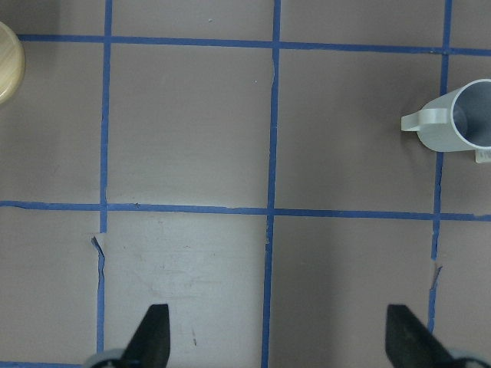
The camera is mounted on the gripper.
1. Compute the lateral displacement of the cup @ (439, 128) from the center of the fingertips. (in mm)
226 mm to the right
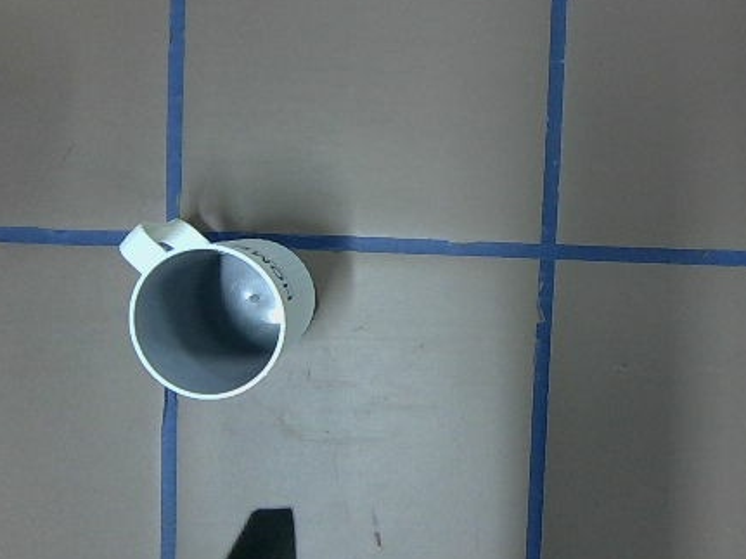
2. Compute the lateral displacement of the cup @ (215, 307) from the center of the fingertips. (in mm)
183 mm to the left
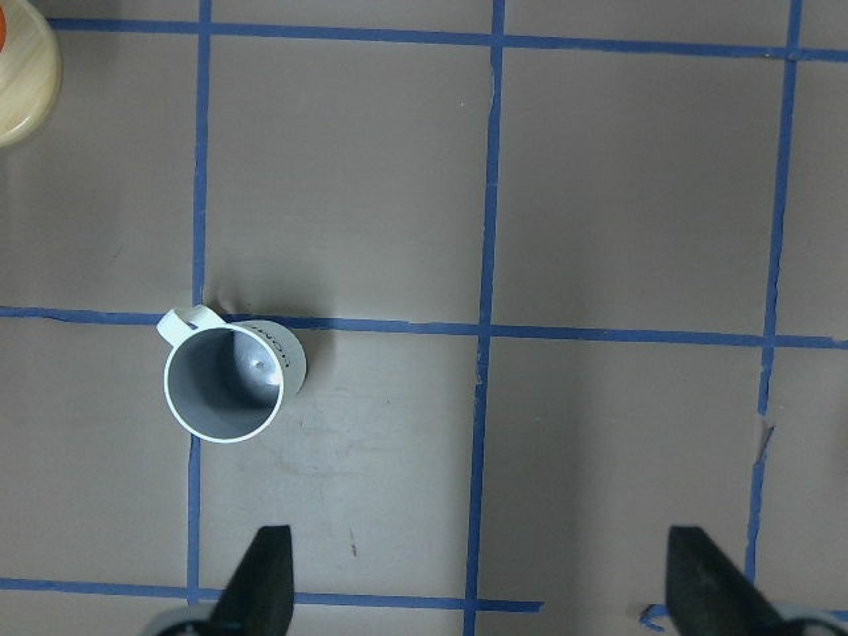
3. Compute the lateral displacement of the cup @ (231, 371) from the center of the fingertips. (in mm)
183 mm to the left
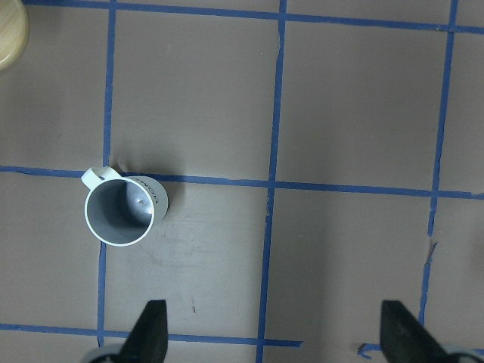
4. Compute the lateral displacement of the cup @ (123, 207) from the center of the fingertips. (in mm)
193 mm to the left
